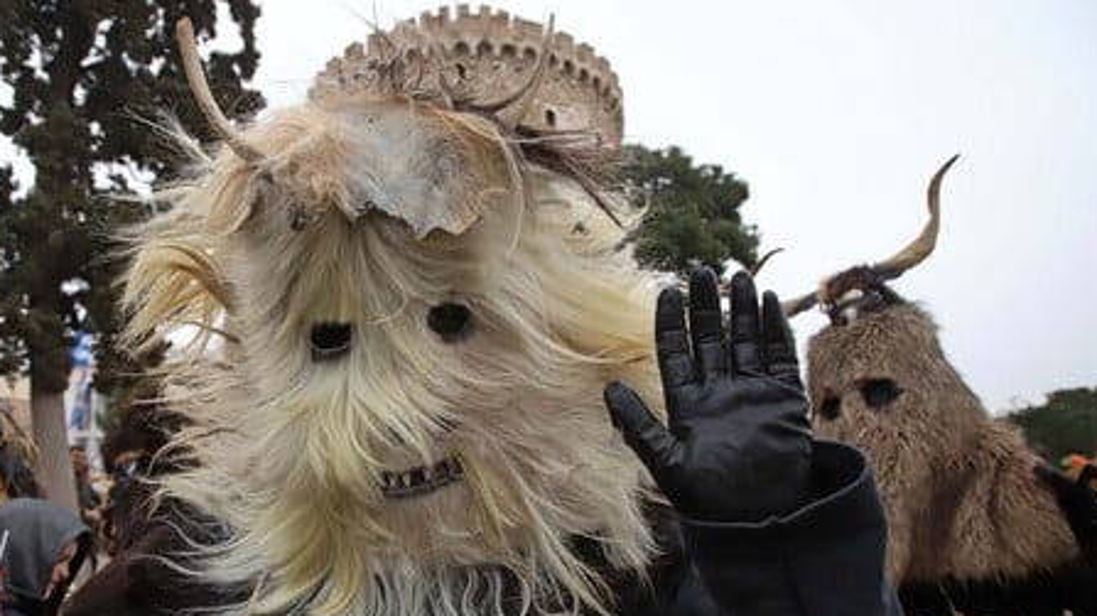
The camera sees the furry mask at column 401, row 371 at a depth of 960mm.
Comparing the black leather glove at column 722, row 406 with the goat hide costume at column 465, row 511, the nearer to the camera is the black leather glove.
